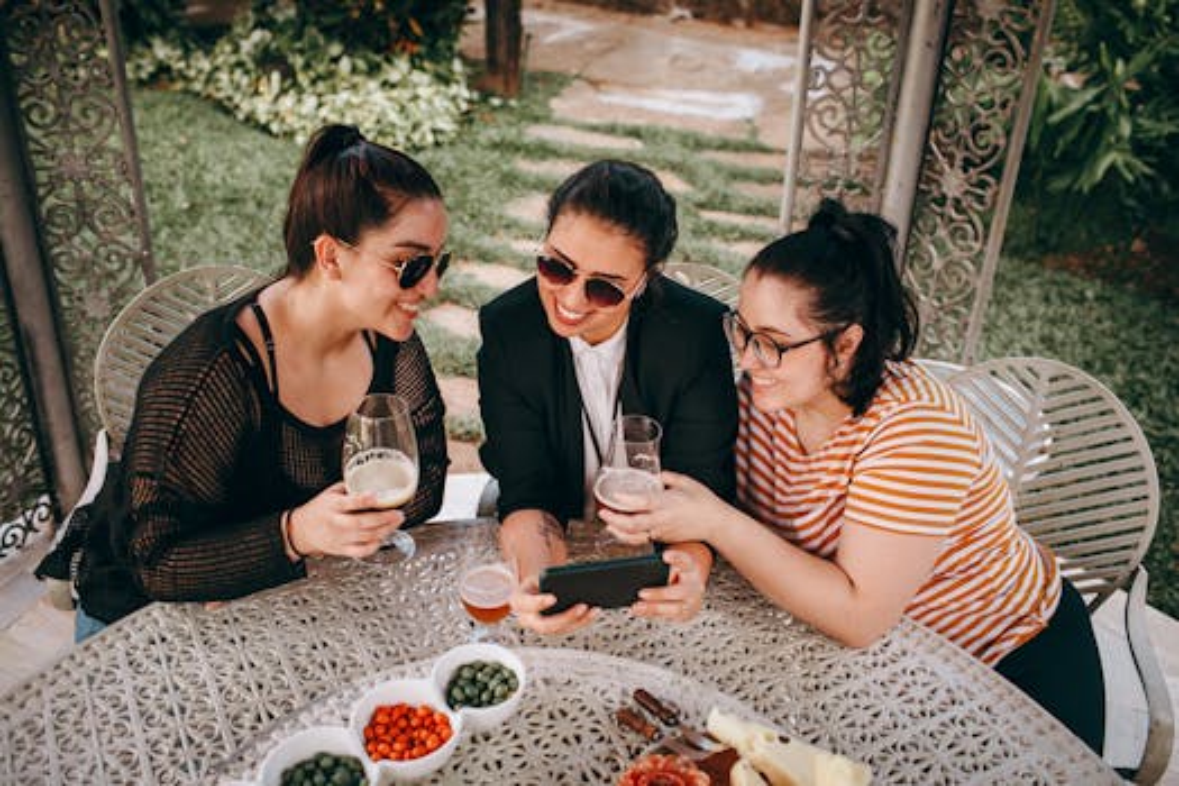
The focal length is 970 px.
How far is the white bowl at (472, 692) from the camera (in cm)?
187.6
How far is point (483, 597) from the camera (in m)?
2.06
